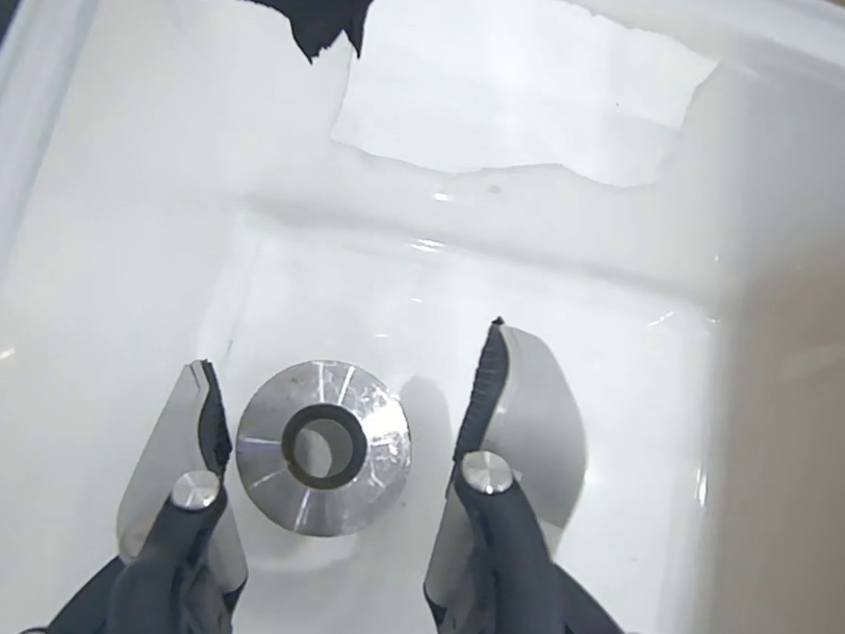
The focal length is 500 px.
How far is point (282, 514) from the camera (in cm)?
10.6
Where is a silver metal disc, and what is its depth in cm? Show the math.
Location: (321, 438)
Edge pixels: (323, 360), (323, 535)
Size in pixels = 535 - 360 = 175 px
True size ≈ 3.8 cm
Distance = focal length * true size / size in pixels = 500 * 3.8 / 175 = 10.9 cm
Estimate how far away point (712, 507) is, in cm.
15.6
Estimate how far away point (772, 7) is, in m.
0.077
